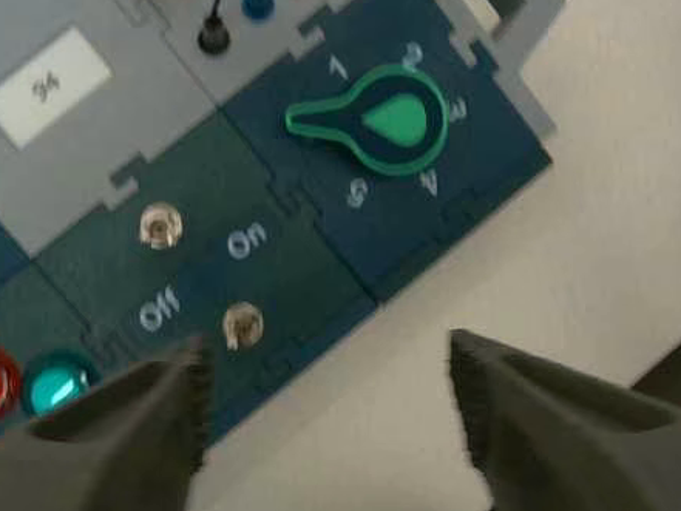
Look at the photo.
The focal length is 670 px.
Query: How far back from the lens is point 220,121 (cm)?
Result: roughly 27.8 cm
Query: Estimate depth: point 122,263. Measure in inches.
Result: roughly 10.9 in
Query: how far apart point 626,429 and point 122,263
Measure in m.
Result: roughly 0.226 m
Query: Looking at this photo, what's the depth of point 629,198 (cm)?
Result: roughly 41.0 cm
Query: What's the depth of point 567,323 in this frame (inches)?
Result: roughly 16.1 in
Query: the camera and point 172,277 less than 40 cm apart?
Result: yes
